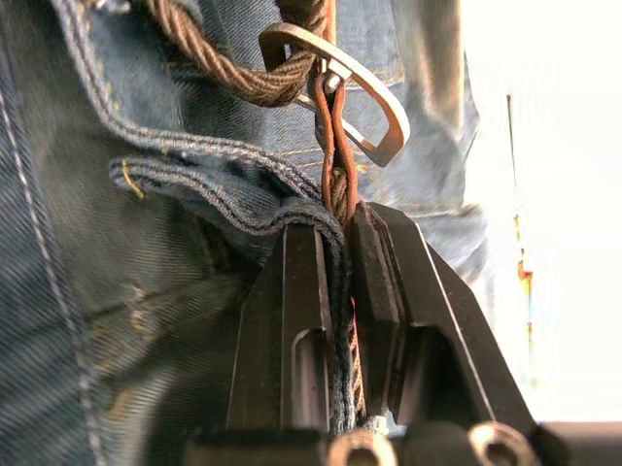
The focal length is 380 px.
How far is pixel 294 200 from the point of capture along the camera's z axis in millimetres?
85

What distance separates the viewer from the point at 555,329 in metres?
0.622

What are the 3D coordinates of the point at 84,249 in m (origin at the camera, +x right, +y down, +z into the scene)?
(-0.051, 0.005, 0.083)

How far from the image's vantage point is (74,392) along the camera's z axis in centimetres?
7.5

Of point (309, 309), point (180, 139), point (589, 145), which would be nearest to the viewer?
point (309, 309)

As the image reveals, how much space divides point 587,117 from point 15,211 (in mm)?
692

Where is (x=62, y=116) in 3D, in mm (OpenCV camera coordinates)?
(-55, -24, 81)

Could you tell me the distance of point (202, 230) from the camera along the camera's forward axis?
0.100 m

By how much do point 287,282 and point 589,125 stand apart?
2.181 feet

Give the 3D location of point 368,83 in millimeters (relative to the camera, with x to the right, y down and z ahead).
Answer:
(13, -34, 90)

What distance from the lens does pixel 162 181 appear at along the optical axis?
0.082m

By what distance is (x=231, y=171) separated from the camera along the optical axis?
0.087 meters

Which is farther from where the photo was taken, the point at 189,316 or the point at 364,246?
the point at 189,316

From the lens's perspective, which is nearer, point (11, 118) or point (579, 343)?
point (11, 118)

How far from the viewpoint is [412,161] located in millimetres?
243

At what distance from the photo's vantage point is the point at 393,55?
235mm

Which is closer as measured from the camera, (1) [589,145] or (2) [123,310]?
(2) [123,310]

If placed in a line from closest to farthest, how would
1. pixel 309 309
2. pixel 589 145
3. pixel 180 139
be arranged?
1. pixel 309 309
2. pixel 180 139
3. pixel 589 145

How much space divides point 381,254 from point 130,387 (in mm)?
62

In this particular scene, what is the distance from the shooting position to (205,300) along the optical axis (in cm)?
9.8

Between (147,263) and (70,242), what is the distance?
17 mm

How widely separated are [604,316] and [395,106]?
67.4 centimetres

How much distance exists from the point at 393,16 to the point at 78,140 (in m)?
0.215
